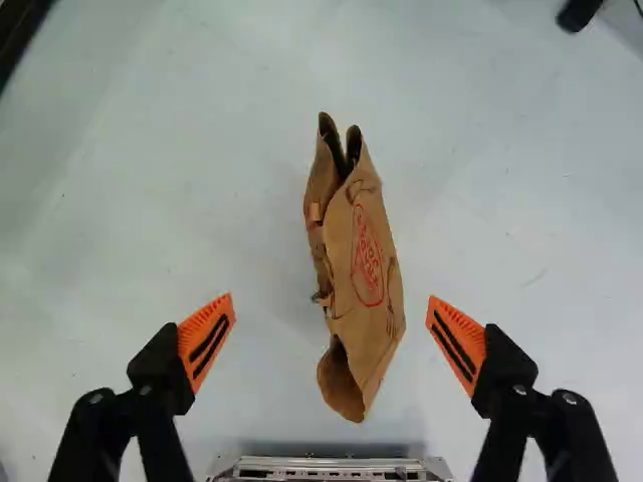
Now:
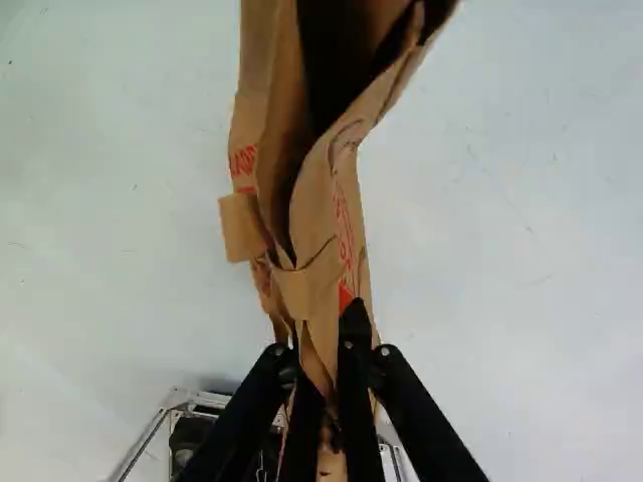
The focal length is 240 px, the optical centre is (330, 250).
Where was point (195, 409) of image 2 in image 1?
[240, 474]
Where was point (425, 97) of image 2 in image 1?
[384, 154]
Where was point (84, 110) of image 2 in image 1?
[125, 221]
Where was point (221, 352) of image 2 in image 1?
[256, 411]
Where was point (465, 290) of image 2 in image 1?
[469, 302]
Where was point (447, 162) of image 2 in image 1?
[416, 196]
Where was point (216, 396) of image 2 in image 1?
[258, 458]
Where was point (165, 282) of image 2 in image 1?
hidden
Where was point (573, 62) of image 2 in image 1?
[493, 99]
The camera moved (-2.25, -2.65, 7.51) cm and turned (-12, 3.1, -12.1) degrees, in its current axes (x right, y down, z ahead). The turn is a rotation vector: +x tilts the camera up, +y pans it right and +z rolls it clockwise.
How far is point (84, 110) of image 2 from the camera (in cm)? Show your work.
Same point in image 1: (125, 221)
Lens distortion: too large to triangulate
Depth ≈ 44.6 cm
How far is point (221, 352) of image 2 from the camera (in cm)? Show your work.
Same point in image 1: (256, 411)
Lens distortion: small
Corrected for the turn = (256, 411) rotated by (12, -3.1, 12.1) degrees = (225, 331)
Shift in y = 331 − 352 = -21 px
Pixels from centre = 331 − 250 = 81 px
Depth = (focal length × move down − pixels from centre × move ahead) ÷ shift = (240 × (-2.65) − 81 × 7.51) ÷ (-21) = (-636 − 608.31) ÷ (-21) = -1244.31 ÷ (-21) = 59.3 cm
